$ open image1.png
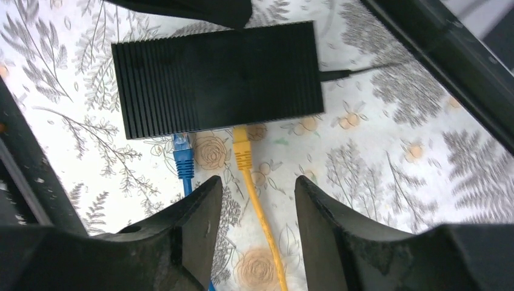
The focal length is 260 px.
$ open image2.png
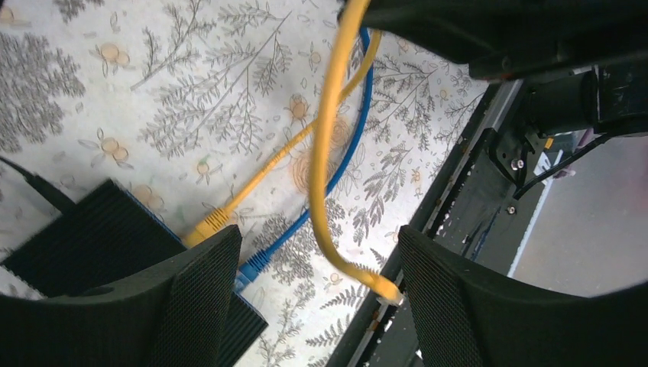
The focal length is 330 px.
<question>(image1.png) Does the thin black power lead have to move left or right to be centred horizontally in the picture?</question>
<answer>Left.</answer>
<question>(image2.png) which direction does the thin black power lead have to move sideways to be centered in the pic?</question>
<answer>Right.</answer>
